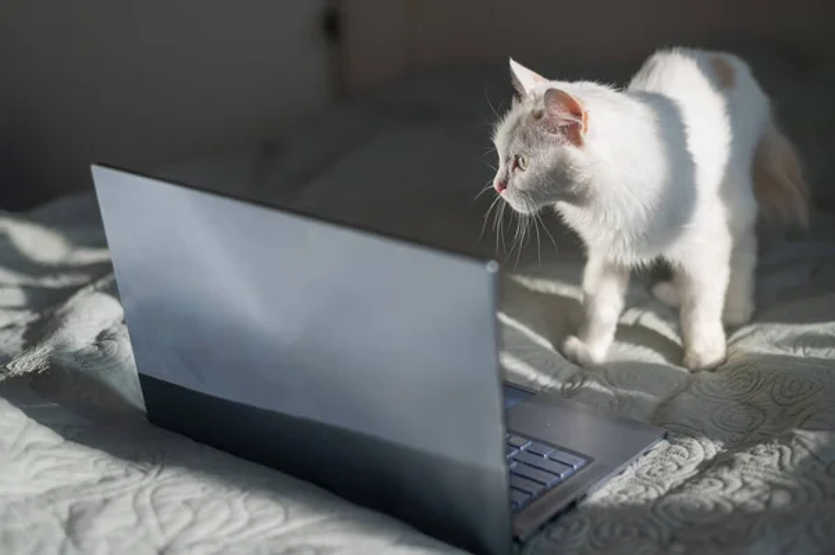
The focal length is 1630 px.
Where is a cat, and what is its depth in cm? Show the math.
Location: (654, 187)
Edges: (515, 61), (754, 306)
Apparent span = √((754 − 515)² + (306 − 61)²) = 342 px
Physical span ≈ 29.0 cm
Distance = focal length × physical span / apparent span = 1630 × 29.0 / 342 = 138.2 cm
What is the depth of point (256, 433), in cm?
120.0
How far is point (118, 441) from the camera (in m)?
1.24
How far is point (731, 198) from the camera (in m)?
1.42
